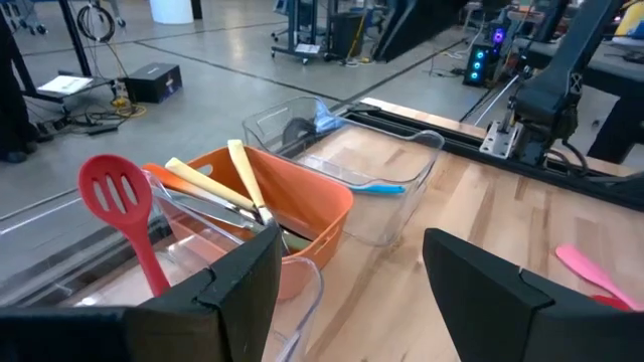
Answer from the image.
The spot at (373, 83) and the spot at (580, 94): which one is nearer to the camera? The spot at (580, 94).
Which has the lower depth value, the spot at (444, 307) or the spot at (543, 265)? The spot at (444, 307).
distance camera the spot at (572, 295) 63mm.
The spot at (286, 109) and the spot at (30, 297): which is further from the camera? The spot at (286, 109).
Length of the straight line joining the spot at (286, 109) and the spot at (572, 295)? 507mm.
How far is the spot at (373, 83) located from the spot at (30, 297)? 3707mm.
